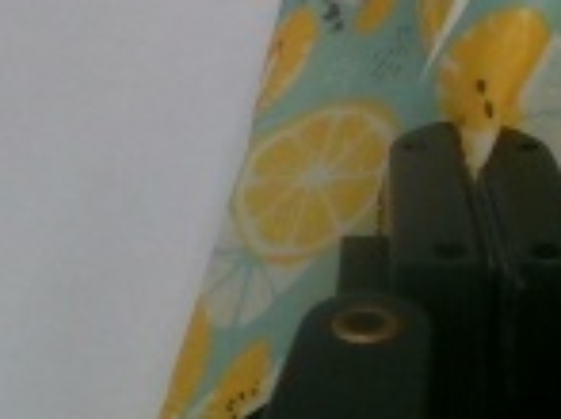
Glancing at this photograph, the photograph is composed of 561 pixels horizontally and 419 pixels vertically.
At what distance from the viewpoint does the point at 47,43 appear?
32.2 cm

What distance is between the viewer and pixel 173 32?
330 millimetres

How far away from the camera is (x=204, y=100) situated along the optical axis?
0.327 m

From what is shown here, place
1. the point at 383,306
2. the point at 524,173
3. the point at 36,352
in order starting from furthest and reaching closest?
the point at 36,352 > the point at 524,173 > the point at 383,306

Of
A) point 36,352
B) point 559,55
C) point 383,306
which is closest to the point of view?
point 383,306

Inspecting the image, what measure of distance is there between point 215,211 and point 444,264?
0.802 ft

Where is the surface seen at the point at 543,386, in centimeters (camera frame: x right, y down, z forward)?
(2.5, 1.7, 7.8)

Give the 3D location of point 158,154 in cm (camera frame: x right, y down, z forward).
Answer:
(-4.5, -2.1, 32.1)

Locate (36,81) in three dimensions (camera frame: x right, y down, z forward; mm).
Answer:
(-90, -48, 319)

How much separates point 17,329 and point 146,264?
0.048 m

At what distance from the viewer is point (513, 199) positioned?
0.292 feet

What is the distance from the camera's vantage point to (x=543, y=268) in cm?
7.6

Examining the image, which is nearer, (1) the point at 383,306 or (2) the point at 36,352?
(1) the point at 383,306

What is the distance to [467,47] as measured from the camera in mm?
121

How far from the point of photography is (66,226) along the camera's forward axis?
1.025 feet

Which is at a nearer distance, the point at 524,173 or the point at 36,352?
the point at 524,173

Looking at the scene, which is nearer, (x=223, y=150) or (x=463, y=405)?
(x=463, y=405)

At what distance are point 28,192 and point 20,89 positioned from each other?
0.039 meters

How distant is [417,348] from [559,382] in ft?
0.062

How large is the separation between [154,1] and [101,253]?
101 millimetres

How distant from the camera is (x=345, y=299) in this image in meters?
0.075

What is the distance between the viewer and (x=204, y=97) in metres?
0.327

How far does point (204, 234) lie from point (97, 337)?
0.052 m
